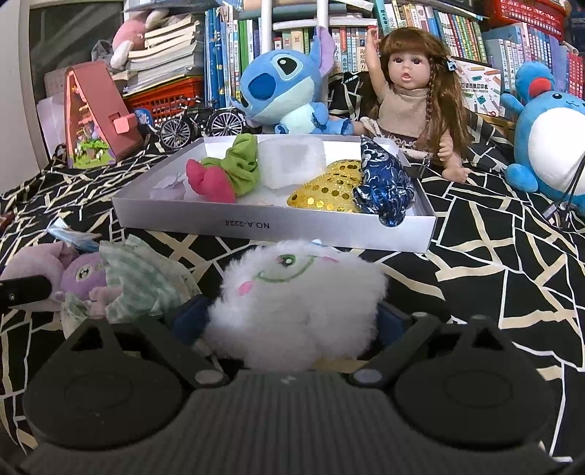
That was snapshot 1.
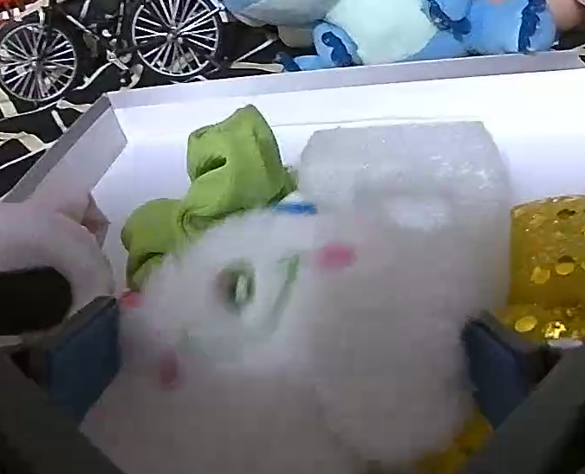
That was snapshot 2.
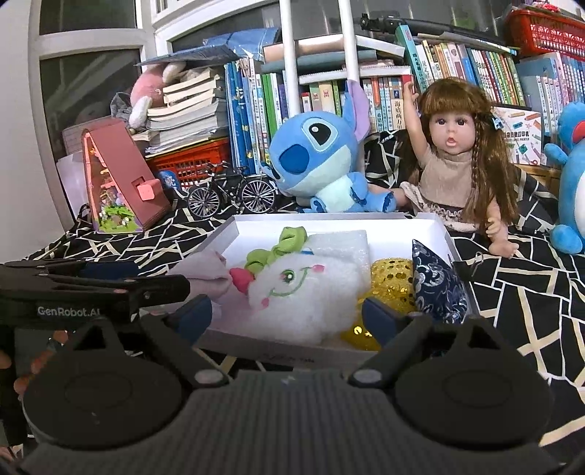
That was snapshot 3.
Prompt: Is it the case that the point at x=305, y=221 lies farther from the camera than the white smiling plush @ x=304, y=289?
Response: yep

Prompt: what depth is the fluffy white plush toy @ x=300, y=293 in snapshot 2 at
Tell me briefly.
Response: Roughly 14.2 cm from the viewpoint.

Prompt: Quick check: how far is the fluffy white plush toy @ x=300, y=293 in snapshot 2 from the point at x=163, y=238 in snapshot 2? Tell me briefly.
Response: ~6.8 cm

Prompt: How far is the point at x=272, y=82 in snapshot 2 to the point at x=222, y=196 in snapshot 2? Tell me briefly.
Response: ~14.4 cm

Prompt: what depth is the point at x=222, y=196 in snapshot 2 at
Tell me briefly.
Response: Looks like 19.3 cm.

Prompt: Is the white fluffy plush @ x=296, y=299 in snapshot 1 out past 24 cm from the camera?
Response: nope

